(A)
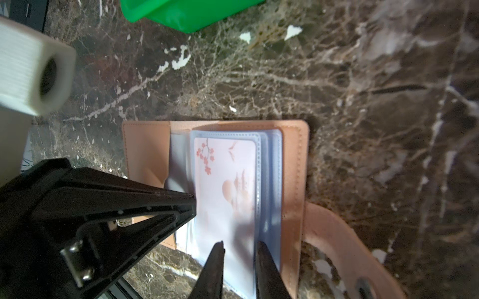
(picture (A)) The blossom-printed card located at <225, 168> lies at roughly 10.1 cm from the camera.
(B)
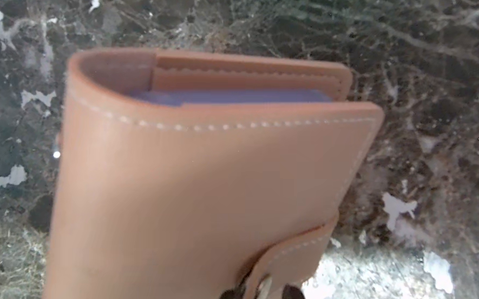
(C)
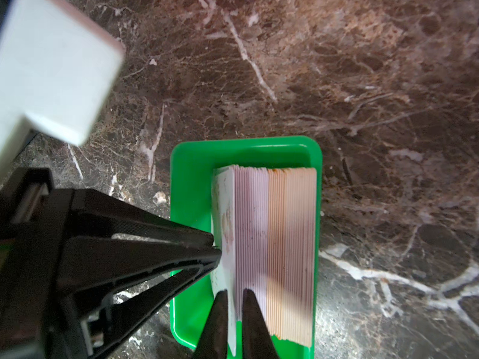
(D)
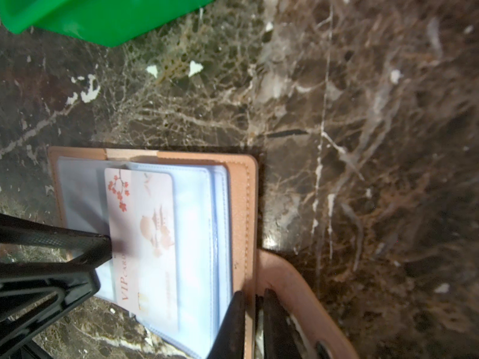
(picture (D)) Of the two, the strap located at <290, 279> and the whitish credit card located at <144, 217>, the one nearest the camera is the strap.
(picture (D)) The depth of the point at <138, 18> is 9.6 cm.
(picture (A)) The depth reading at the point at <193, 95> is 12.8 cm.
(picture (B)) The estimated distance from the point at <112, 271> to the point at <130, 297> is 1.0 cm.
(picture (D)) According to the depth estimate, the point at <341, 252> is 7.7 cm from the camera.
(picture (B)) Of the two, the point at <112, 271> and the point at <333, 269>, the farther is the point at <333, 269>.
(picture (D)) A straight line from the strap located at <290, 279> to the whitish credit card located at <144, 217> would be 8.4 cm long.
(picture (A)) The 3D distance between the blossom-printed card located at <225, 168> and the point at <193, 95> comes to 6.3 cm.
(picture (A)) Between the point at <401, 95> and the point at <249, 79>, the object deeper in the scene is the point at <249, 79>.
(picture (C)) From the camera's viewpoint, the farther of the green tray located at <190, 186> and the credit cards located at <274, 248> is the green tray.
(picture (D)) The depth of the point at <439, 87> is 5.9 cm.
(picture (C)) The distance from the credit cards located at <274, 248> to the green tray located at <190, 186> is 7.5 cm.
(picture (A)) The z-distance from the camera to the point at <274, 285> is 6.3 cm.
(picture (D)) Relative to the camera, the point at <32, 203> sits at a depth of 19.9 cm.
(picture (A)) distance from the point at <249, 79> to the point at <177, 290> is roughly 19.0 cm
